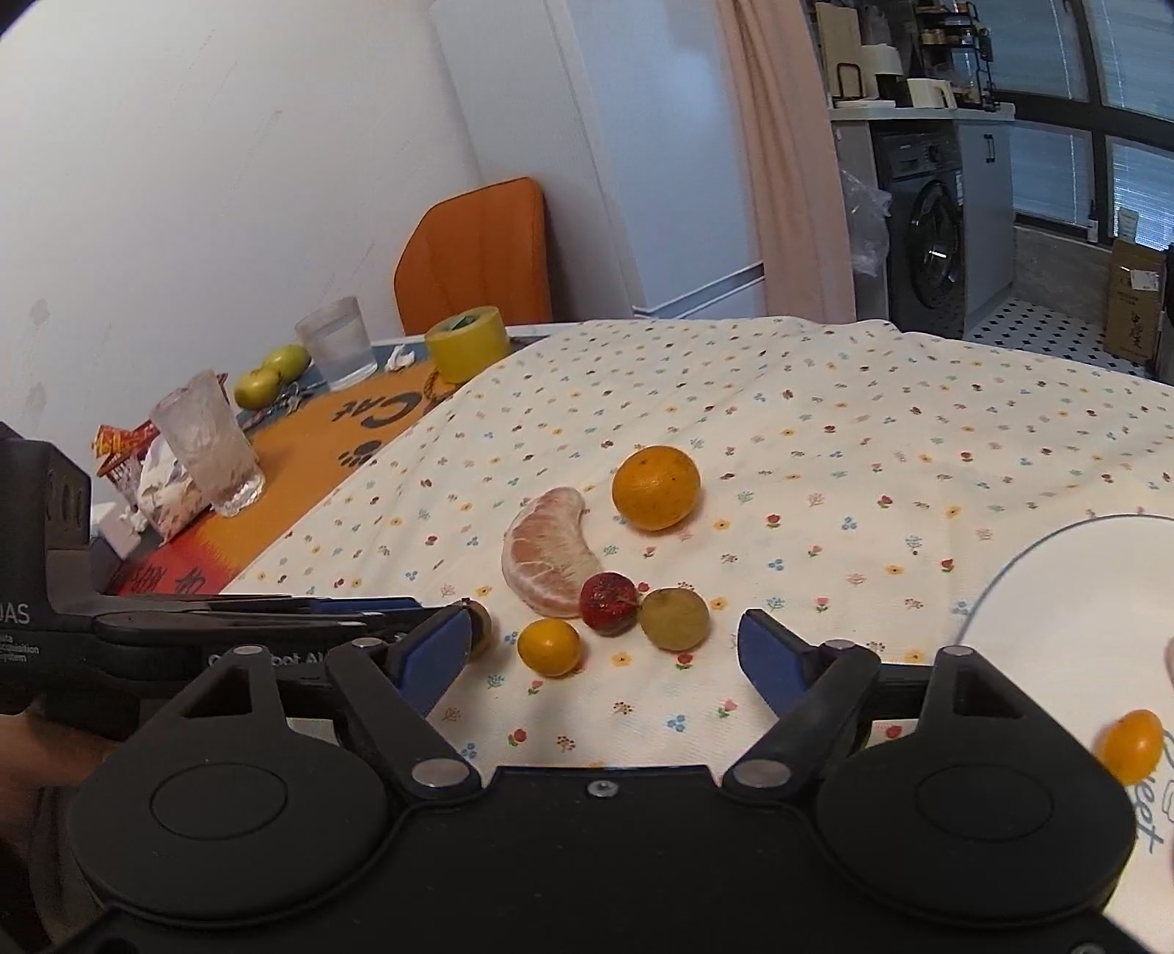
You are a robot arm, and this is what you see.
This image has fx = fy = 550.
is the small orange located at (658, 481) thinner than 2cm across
No
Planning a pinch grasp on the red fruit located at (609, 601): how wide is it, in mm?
Approx. 25mm
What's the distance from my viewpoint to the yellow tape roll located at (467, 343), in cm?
Approx. 49.9cm
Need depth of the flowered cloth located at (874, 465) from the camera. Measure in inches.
Approx. 10.5in
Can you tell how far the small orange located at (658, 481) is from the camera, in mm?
Approx. 260mm
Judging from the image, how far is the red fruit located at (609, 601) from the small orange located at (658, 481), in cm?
Approx. 6.6cm
